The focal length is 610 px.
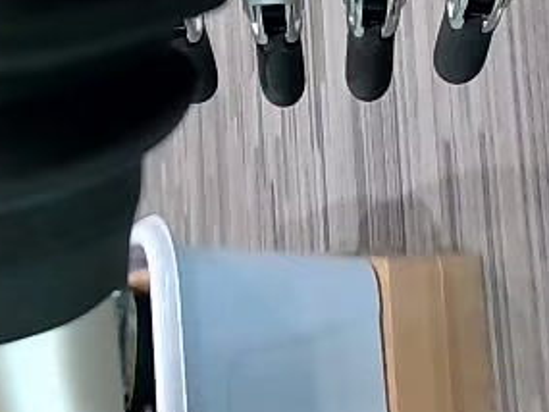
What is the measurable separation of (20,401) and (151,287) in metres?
0.481

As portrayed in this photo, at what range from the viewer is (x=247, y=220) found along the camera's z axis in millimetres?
1177

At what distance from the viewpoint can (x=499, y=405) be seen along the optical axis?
68.2cm

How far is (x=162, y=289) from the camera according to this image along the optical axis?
1.742 ft

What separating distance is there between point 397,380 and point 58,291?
2.012 feet

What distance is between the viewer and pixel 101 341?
75 millimetres

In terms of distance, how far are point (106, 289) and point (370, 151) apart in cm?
80.4

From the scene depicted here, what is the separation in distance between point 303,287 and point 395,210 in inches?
10.59

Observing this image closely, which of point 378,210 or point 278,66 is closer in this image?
point 278,66

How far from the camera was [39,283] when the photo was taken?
0.065m

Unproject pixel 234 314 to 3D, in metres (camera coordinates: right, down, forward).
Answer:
(-0.035, 0.099, 0.561)

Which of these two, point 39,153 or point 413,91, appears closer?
point 39,153

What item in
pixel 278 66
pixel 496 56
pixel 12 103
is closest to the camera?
pixel 12 103

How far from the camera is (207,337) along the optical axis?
545 millimetres

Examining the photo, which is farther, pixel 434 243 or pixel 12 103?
pixel 434 243

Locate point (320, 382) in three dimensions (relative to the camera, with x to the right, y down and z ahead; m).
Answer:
(0.046, 0.172, 0.596)

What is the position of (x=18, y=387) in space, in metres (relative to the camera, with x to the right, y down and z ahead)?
(-0.028, 0.020, 0.072)

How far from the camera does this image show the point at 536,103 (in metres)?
0.618

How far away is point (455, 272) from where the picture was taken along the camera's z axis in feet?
2.225

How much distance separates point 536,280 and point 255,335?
1.009 ft

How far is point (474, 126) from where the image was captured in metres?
0.693

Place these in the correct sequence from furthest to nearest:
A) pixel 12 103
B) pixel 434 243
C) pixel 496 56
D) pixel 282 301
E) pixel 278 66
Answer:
1. pixel 434 243
2. pixel 496 56
3. pixel 282 301
4. pixel 278 66
5. pixel 12 103
